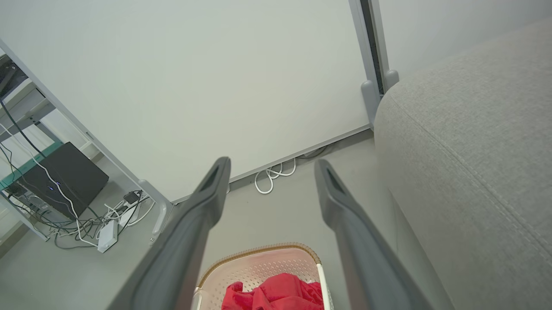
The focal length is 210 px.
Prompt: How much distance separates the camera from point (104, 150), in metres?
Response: Around 0.803 m.

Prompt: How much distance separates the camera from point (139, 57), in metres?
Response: Around 0.626 m.

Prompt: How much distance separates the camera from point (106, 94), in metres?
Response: Around 0.685 m.

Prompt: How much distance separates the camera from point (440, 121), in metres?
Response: Around 0.279 m.

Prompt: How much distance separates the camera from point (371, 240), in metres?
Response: Around 0.065 m.

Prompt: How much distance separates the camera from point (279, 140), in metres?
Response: Around 0.810 m.

